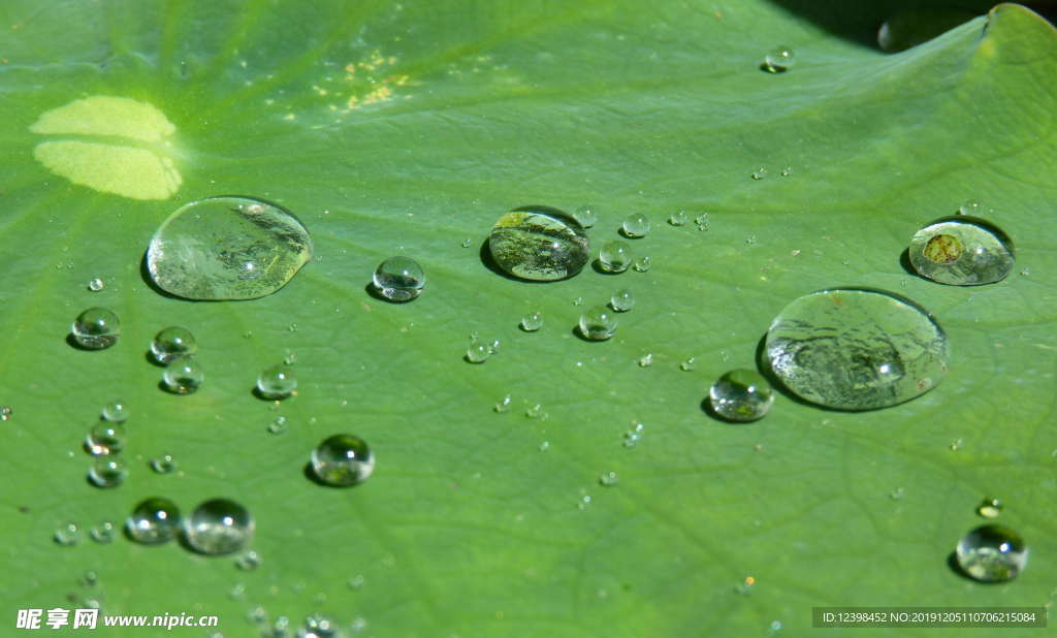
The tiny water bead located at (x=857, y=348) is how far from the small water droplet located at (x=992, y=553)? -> around 16 millimetres
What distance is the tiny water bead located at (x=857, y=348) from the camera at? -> around 95 millimetres
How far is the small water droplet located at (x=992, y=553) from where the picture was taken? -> around 85 millimetres
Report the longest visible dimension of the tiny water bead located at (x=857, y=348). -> around 12 millimetres
